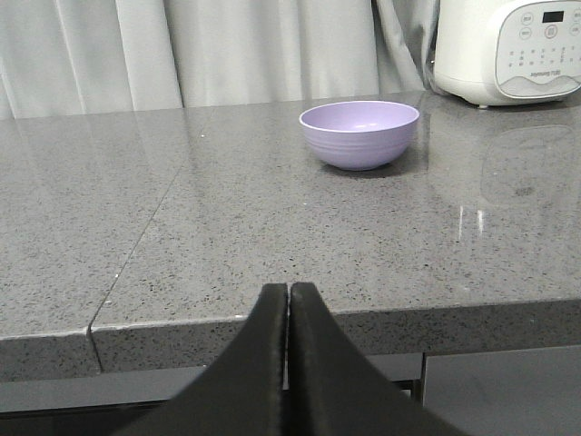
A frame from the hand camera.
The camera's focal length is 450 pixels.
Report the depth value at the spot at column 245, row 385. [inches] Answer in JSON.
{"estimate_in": 2.9}
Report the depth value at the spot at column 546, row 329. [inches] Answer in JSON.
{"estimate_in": 12.2}
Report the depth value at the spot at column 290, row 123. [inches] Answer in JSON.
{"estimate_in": 29.0}
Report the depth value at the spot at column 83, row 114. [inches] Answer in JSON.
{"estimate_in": 34.9}
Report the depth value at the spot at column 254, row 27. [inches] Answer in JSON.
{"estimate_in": 33.1}
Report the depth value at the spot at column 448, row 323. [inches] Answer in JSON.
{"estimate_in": 12.0}
